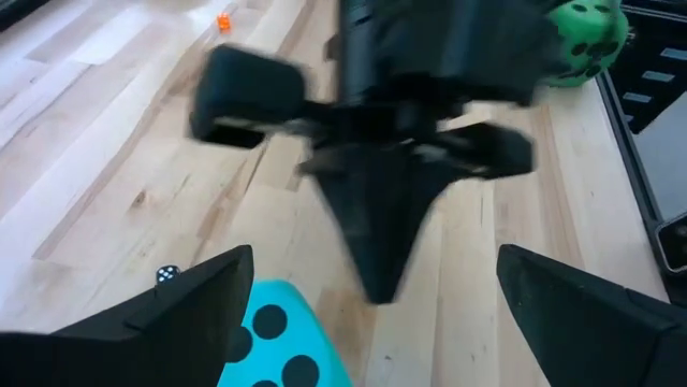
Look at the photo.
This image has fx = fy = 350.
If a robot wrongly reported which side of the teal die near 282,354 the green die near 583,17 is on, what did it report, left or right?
left
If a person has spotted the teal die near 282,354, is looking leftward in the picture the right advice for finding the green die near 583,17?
no
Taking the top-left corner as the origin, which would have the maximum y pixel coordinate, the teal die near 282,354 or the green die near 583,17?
the teal die
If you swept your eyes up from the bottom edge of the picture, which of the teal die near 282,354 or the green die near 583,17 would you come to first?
the teal die
